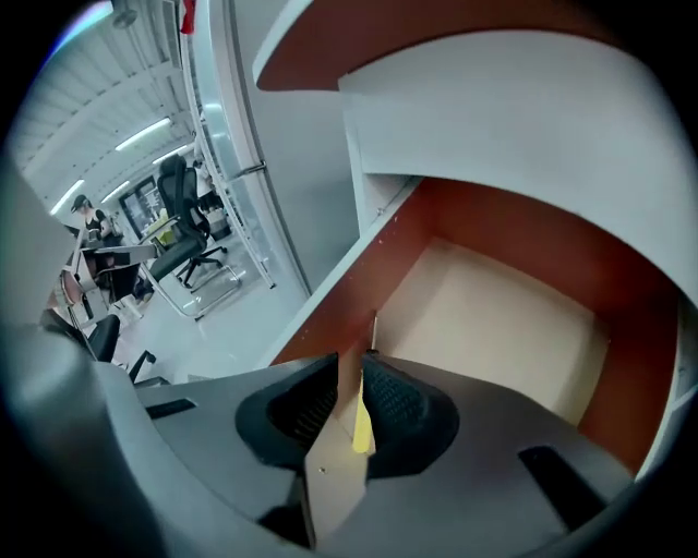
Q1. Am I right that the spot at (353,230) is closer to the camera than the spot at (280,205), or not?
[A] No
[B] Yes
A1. A

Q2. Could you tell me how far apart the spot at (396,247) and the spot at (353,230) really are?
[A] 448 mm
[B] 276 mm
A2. A

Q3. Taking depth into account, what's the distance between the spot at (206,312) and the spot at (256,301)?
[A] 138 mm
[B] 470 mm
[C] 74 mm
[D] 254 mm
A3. B

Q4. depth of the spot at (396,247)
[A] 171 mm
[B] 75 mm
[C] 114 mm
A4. A

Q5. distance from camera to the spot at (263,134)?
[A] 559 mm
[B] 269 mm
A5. B

